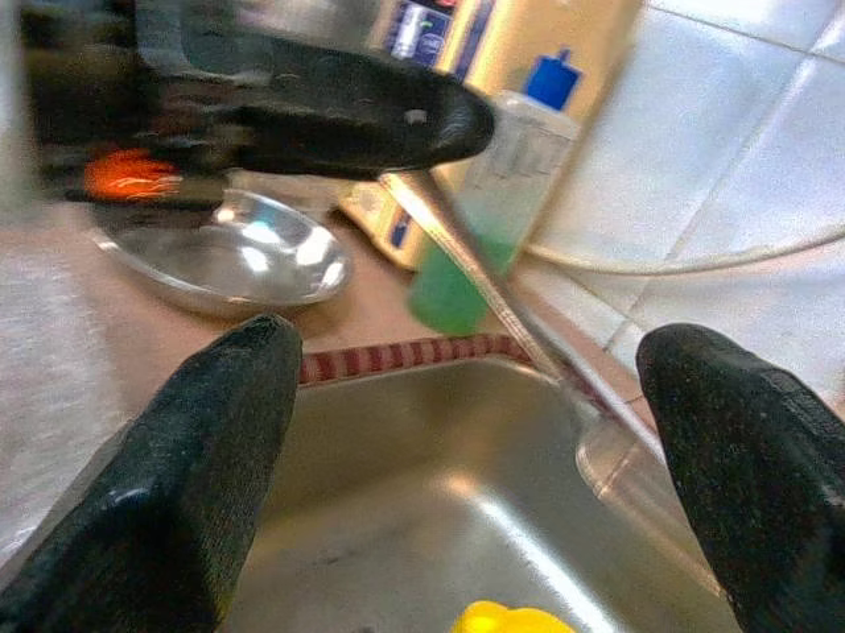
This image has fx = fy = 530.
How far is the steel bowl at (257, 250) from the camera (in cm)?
34.0
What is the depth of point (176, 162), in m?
0.103
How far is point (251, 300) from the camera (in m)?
0.291
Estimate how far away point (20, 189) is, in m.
0.096
